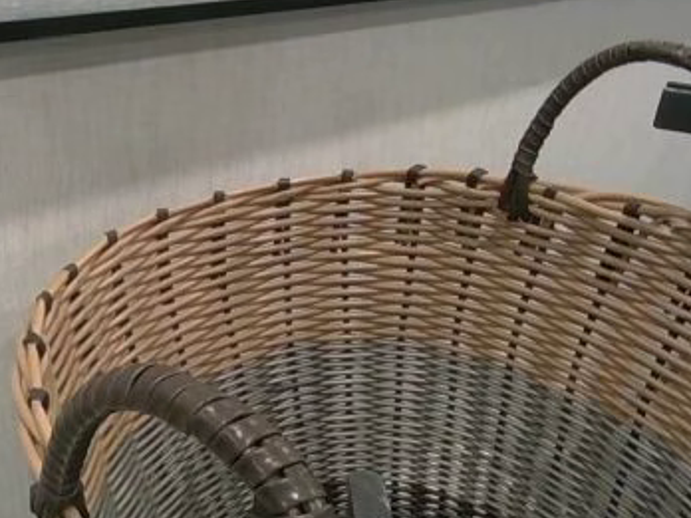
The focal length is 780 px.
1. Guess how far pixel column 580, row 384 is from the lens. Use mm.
about 478 mm
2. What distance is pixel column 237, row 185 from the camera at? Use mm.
about 624 mm
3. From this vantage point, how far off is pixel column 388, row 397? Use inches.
about 21.5 in
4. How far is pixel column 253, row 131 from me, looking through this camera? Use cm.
about 61.6 cm
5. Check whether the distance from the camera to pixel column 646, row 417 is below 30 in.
yes
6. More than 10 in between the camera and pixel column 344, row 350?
yes
